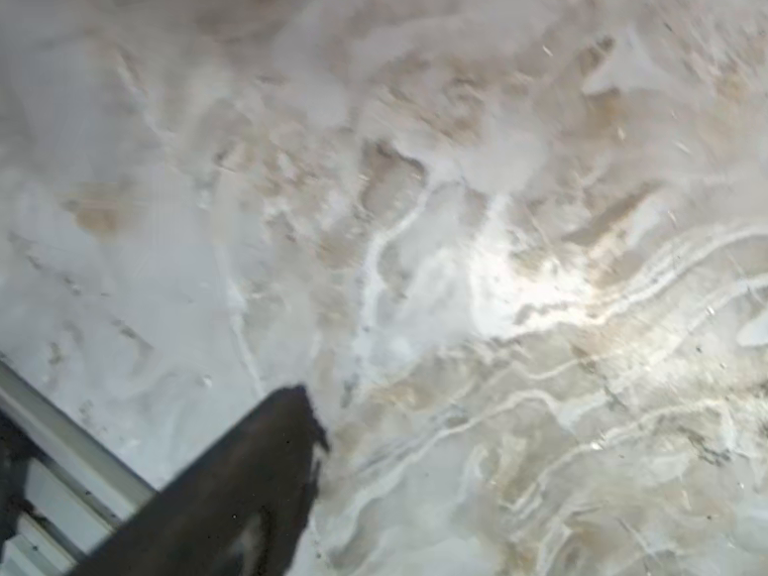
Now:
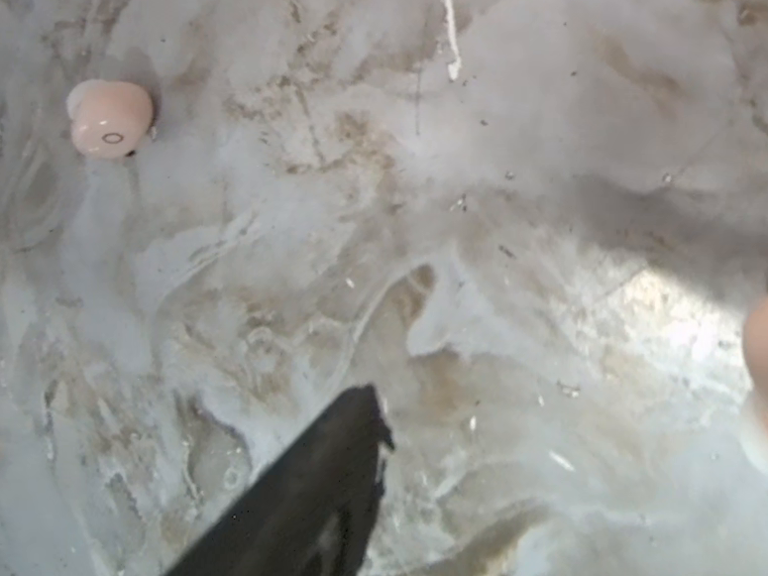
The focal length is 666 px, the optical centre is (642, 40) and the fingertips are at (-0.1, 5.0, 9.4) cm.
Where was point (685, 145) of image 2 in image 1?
out of view
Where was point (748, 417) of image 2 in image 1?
out of view
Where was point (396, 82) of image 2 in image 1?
out of view
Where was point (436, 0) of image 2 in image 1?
out of view
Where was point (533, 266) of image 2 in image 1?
[684, 34]
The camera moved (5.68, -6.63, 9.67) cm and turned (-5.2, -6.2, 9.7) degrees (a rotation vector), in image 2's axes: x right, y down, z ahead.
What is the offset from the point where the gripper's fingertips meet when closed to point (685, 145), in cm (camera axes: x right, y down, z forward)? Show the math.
Same point in image 1: out of view, so can't triangulate
Depth by eye ≈ 10.8 cm
Right of the camera = (x - centre x) × depth / focal length = (685 - 642) × 10.8 / 666 = 0.7 cm
Down from the camera = (y - centre y) × depth / focal length = (145 - 40) × 10.8 / 666 = 1.7 cm
Offset = (right, down, depth) - fingertips = (0.7, 1.7, 10.8) - (-0.1, 5.0, 9.4) = (0.8, -3.3, 1.4) cm
Would the fingertips close on that exact spot? no
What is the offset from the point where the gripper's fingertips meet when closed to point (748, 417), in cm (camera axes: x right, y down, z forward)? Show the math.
Same point in image 1: out of view, so can't triangulate
Depth by eye ≈ 10.0 cm
Right of the camera ≈ 1.6 cm
Down from the camera ≈ 5.3 cm
Offset = (right, down, depth) - fingertips = (1.6, 5.3, 10.0) - (-0.1, 5.0, 9.4) = (1.7, 0.3, 0.6) cm
Would the fingertips close on that exact spot? yes
